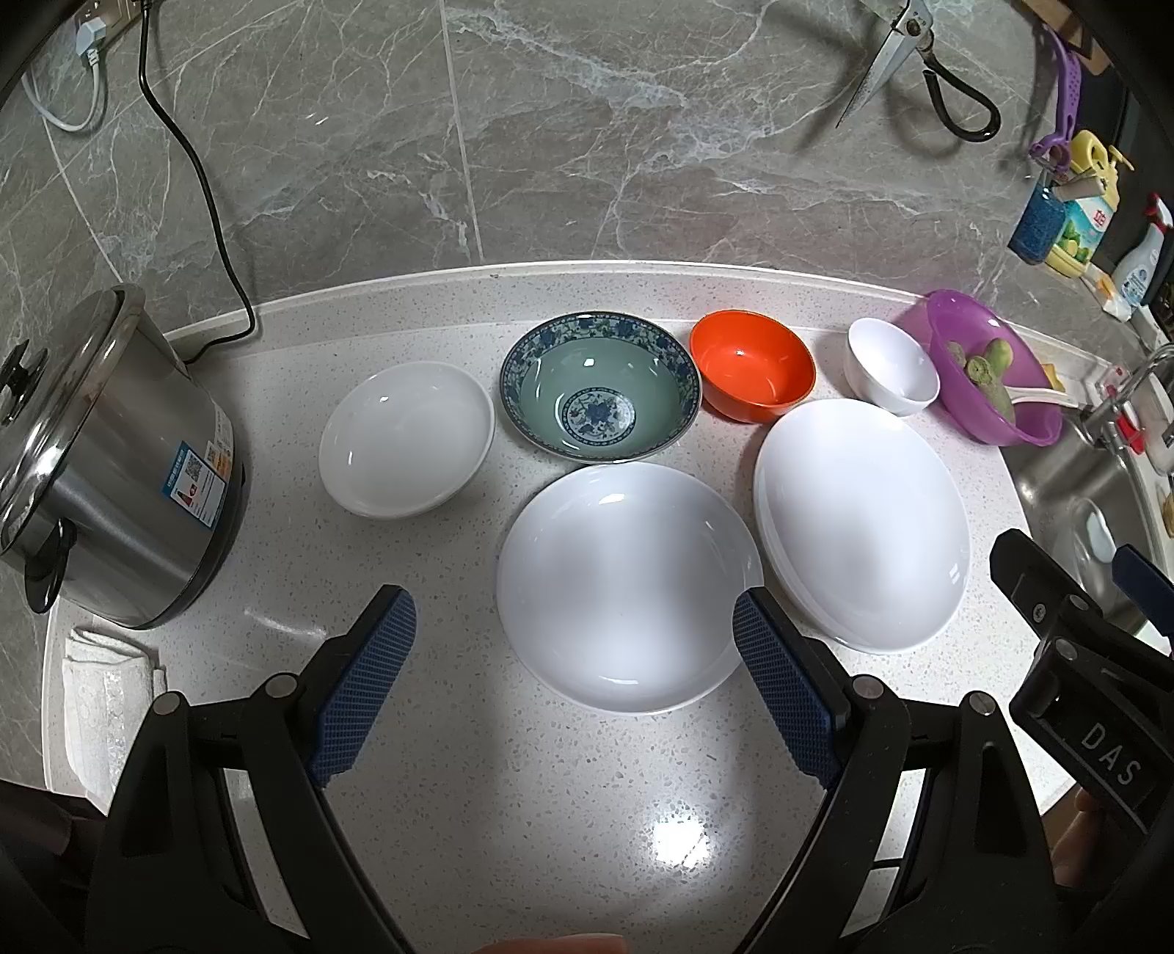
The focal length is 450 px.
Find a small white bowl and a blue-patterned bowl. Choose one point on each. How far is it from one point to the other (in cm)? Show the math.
Small white bowl: at (891, 368), depth: about 37.9 cm
Blue-patterned bowl: at (597, 385), depth: about 37.5 cm
Difference across the image: about 31.0 cm
Depth difference = 37.9 - 37.5 = 0.4 cm
Total distance = sqrt(difference across the image^2 + depth difference^2) = sqrt(31.0^2 + 0.4^2) = 31.0 cm
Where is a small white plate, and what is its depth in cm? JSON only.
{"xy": [408, 439], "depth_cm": 35.1}
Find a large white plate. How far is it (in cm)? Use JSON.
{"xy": [865, 521], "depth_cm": 30.1}
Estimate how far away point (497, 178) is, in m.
0.31
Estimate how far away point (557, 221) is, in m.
0.34
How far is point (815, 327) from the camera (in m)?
0.41
